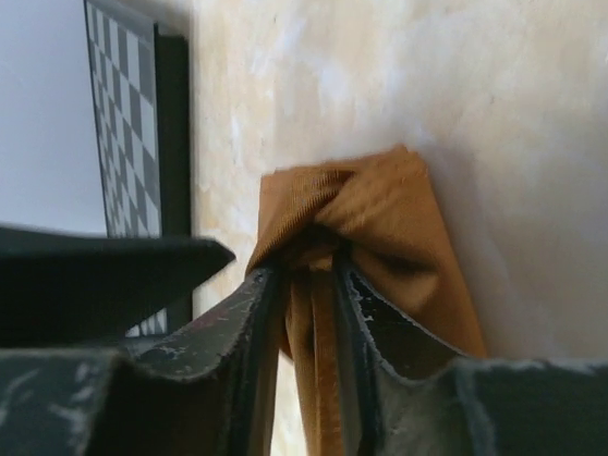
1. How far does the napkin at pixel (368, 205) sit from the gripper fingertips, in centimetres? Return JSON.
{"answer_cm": 4.4}
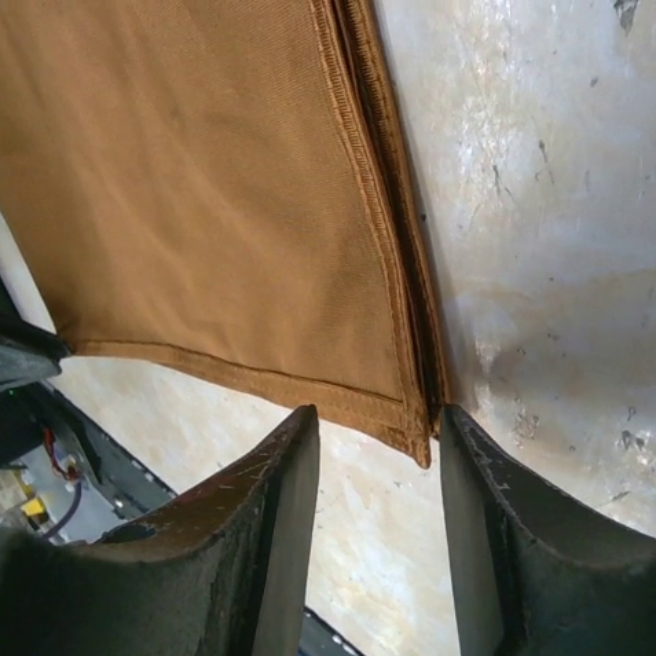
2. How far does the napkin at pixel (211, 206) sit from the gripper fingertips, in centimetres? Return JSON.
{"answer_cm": 8.8}
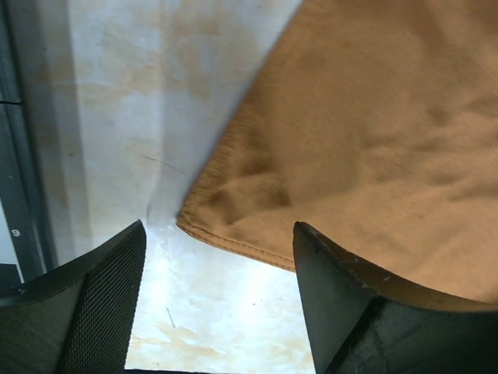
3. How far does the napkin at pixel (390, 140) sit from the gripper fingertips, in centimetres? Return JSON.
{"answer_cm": 8.2}
